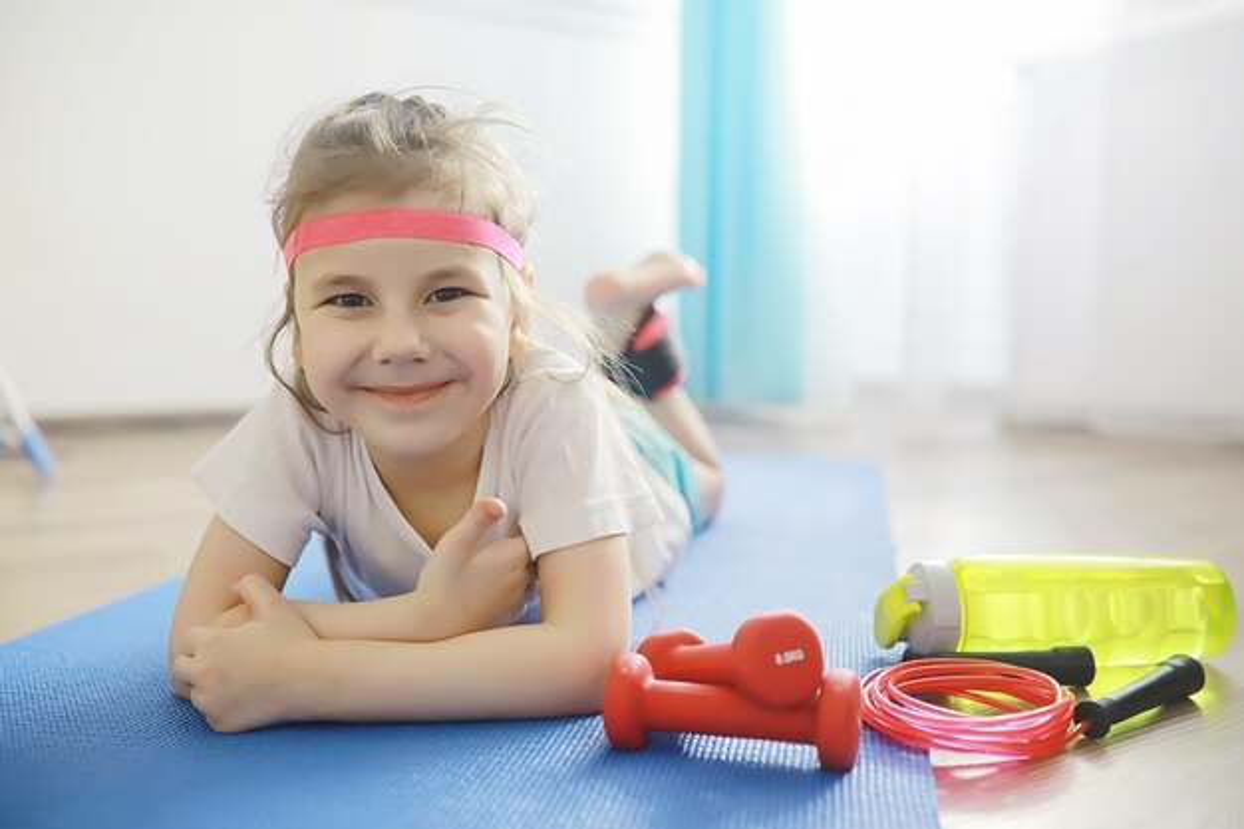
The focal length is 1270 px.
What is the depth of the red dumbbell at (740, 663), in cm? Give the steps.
Opposite edges: (655, 678), (823, 648)
Actual size ≈ 10.5 cm
Apparent size = √((823 − 655)² + (678 − 648)²) = 171 px
Depth = focal length × actual size / apparent size = 1270 × 10.5 / 171 = 78.0 cm
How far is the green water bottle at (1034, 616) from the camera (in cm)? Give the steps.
Opposite edges: (874, 612), (1237, 612)
Actual size ≈ 29.6 cm
Apparent size = 1237 − 874 = 363 px
Depth = focal length × actual size / apparent size = 1270 × 29.6 / 363 = 103.6 cm
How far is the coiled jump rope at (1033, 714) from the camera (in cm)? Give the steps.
Opposite edges: (862, 688), (1203, 686)
Actual size ≈ 23.8 cm
Apparent size = √((1203 − 862)² + (688 − 686)²) = 341 px
Depth = focal length × actual size / apparent size = 1270 × 23.8 / 341 = 88.6 cm
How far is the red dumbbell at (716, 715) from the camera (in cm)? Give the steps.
Opposite edges: (603, 700), (861, 721)
Actual size ≈ 16.5 cm
Apparent size = √((861 − 603)² + (721 − 700)²) = 259 px
Depth = focal length × actual size / apparent size = 1270 × 16.5 / 259 = 80.9 cm
